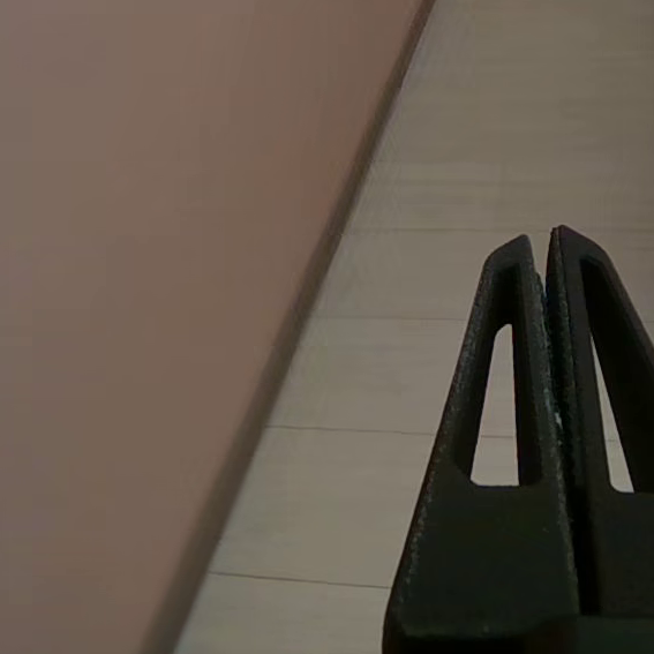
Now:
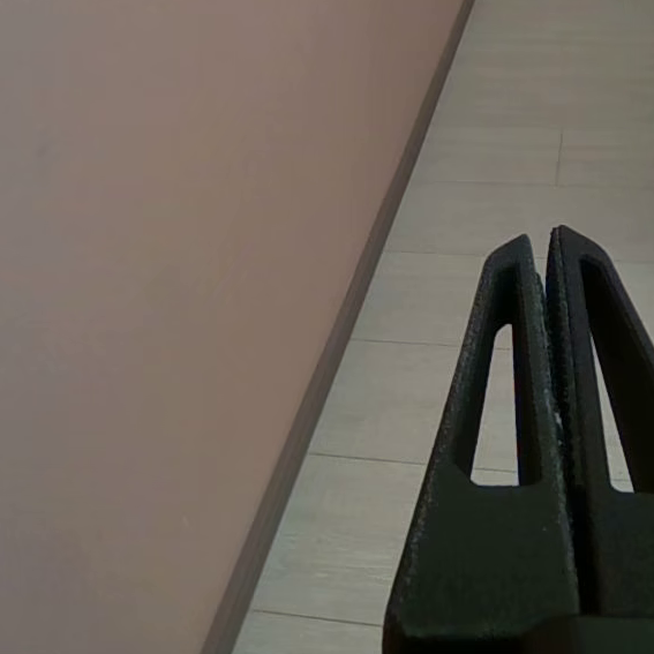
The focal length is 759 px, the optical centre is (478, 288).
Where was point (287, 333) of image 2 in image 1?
[170, 449]
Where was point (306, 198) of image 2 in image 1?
[187, 290]
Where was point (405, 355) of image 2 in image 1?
[325, 446]
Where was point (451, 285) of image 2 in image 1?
[382, 356]
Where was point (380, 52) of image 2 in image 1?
[292, 99]
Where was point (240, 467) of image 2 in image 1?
[103, 624]
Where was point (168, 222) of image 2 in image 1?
out of view
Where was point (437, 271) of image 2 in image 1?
[368, 340]
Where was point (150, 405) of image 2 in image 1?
out of view
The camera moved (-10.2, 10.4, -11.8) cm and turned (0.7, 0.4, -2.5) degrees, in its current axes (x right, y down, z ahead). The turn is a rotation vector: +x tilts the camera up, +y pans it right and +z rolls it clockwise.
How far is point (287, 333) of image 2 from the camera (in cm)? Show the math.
Match in image 1: (170, 449)
Lens distortion: small
With the camera's turn undone = (170, 449) rotated by (-0.7, -0.4, 2.5) degrees = (156, 445)
Disparity in x = 156 - 287 = -131 px
Pixels from centre = 156 - 478 = -322 px
Depth = (focal length · move right - pixels from centre · move ahead) / disparity = (759 · (-10.2) - (-322) · (-11.8)) / (-131) = (-7741.8 - 3799.6) / (-131) = -11541.4 / (-131) = 88.1 cm
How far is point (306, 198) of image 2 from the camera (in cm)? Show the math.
Match in image 1: (187, 290)
Lens distortion: small
With the camera's turn undone = (187, 290) rotated by (-0.7, -0.4, 2.5) degrees = (181, 286)
Disparity in x = 181 - 306 = -125 px
Pixels from centre = 181 - 478 = -297 px
Depth = (focal length · move right - pixels from centre · move ahead) / disparity = (759 · (-10.2) - (-297) · (-11.8)) / (-125) = (-7741.8 - 3504.6) / (-125) = -11246.4 / (-125) = 90.0 cm
